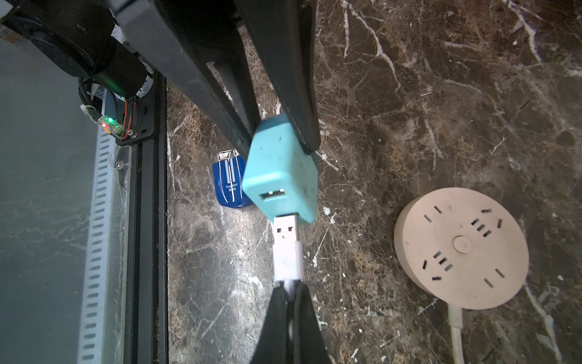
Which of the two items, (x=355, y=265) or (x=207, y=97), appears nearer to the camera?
(x=207, y=97)

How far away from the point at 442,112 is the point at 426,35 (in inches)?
4.25

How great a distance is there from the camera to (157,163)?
0.314m

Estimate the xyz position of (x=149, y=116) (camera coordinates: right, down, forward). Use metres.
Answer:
(-0.222, -0.096, 0.322)

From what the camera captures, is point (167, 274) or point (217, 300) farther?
point (167, 274)

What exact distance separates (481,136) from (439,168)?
0.191ft

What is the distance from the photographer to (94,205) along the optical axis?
0.313 metres

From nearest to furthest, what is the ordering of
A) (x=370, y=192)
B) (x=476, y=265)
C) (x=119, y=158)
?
(x=476, y=265) → (x=370, y=192) → (x=119, y=158)

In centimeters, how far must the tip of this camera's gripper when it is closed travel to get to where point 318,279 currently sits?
14.8

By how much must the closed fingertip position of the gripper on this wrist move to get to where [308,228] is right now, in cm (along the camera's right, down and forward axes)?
(2.2, 0.2, 15.0)

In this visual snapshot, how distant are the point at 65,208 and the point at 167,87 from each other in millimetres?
241

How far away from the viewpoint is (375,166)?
9.71 inches

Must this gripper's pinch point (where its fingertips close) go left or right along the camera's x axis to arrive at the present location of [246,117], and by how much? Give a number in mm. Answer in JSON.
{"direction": "left", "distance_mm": 26}

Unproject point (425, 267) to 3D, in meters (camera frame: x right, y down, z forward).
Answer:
(0.125, 0.075, 0.188)

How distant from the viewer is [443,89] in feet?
0.830

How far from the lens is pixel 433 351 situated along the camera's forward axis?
196 mm

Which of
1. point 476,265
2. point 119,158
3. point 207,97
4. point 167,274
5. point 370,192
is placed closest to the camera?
point 207,97

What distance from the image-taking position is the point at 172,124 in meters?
0.323

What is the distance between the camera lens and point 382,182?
24.1cm

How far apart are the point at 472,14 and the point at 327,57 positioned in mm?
192

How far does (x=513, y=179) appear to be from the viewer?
8.52 inches

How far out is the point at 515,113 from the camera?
23.1 centimetres

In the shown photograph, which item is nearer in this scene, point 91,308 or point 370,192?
point 370,192

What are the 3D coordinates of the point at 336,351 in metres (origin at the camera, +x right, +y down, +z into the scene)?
(0.048, 0.165, 0.211)

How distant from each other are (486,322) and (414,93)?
24.0cm

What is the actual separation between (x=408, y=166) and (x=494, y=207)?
0.267ft

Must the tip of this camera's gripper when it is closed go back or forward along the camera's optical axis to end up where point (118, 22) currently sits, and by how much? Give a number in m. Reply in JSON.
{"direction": "back", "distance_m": 0.019}
